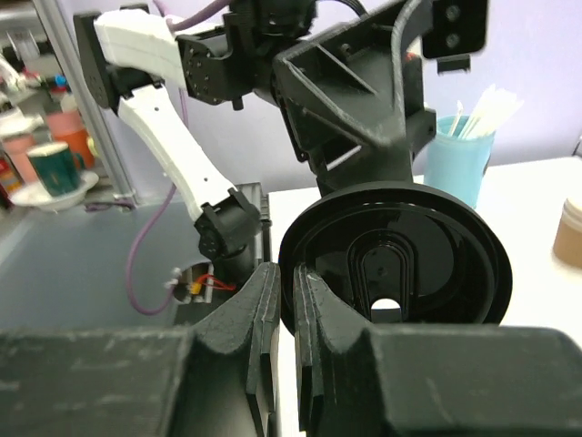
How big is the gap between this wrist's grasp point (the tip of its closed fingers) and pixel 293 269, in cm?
0.6

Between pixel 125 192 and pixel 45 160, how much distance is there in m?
0.183

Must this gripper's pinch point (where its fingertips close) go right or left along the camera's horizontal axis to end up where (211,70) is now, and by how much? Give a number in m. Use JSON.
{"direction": "left", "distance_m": 0.063}

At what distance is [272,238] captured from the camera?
2.208 feet

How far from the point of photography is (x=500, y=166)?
802mm

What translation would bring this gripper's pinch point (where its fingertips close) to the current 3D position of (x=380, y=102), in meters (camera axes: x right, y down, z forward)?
(0.044, -0.071, 0.012)

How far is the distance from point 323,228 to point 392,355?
0.110 metres

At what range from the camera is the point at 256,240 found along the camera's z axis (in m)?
0.659

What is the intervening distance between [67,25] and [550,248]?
34.45 inches

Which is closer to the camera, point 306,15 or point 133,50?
point 306,15

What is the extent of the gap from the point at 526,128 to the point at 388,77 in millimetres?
801

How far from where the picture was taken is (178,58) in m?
0.344

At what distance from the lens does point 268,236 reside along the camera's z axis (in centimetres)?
68.2

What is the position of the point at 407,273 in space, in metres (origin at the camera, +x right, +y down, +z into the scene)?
(0.050, 0.024, 0.150)

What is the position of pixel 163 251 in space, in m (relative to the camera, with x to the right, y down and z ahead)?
(-0.235, 0.064, 0.668)

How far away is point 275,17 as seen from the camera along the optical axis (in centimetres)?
25.6

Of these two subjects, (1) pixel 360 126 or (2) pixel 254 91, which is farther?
(2) pixel 254 91

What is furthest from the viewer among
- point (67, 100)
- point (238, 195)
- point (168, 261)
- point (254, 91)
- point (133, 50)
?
point (67, 100)

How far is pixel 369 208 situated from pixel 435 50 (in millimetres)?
176

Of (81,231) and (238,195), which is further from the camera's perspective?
(81,231)

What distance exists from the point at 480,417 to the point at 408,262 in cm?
12.6

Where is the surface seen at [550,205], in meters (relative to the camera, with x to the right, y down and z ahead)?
(0.494, -0.023, 0.669)

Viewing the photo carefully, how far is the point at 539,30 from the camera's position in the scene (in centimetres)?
67.6

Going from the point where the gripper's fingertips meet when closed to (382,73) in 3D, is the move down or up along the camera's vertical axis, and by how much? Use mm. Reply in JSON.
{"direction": "up", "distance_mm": 90}

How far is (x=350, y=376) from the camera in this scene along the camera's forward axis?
43mm

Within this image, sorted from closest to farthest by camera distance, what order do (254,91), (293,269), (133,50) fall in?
(293,269), (254,91), (133,50)

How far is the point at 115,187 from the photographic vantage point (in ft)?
2.483
